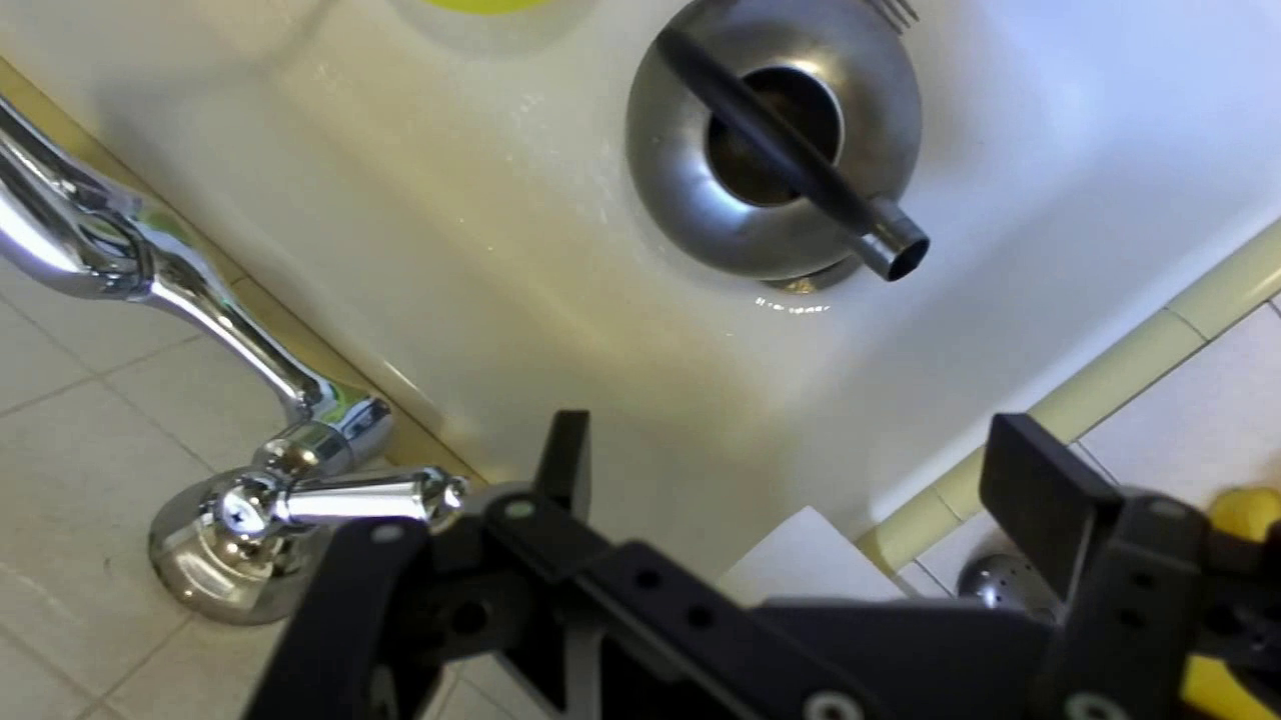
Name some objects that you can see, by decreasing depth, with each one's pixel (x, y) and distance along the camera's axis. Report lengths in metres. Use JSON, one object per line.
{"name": "stainless steel kettle", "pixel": [769, 140], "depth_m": 0.309}
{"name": "chrome faucet", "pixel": [240, 546], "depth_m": 0.297}

